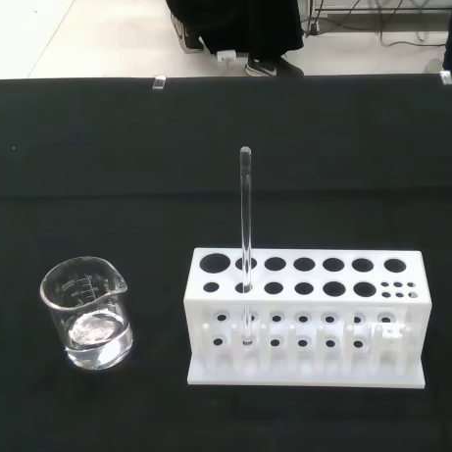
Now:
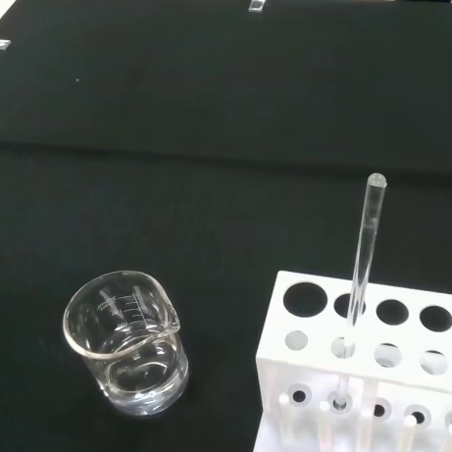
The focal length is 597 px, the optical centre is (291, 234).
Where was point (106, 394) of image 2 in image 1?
[71, 355]
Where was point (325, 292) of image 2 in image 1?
[228, 258]
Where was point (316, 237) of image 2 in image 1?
[221, 240]
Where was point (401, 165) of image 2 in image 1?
[281, 186]
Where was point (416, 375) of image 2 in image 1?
[292, 295]
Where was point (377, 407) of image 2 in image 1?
[275, 342]
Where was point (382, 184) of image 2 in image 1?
[248, 151]
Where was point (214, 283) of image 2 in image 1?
[145, 278]
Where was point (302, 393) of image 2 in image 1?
[220, 340]
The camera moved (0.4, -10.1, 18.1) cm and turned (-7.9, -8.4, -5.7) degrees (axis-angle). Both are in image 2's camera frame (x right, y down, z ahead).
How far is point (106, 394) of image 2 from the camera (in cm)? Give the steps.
Same point in image 1: (71, 355)
Lens distortion: small
Without the rotation = (71, 355) rotated by (7.9, 8.4, 5.7) degrees = (162, 251)
Parallax in y = 251 - 394 = -143 px
Pixels from centre = 251 - 234 = 17 px
Depth = (focal length × move down - pixels from centre × move ahead) / parallax = (597 × (-10.1) - 17 × 18.1) / (-143) = (-6029.7 - 307.7) / (-143) = -6337.4 / (-143) = 44.3 cm
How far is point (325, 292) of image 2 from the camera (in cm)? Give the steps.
Same point in image 1: (228, 258)
Lens distortion: small
Without the rotation = (228, 258) rotated by (7.9, 8.4, 5.7) degrees = (318, 174)
Parallax in y = 174 - 292 = -118 px
Pixels from centre = 174 - 234 = -60 px
Depth = (focal length × move down - pixels from centre × move ahead) / parallax = (597 × (-10.1) - (-60) × 18.1) / (-118) = (-6029.7 - (-1086)) / (-118) = -4943.7 / (-118) = 41.9 cm
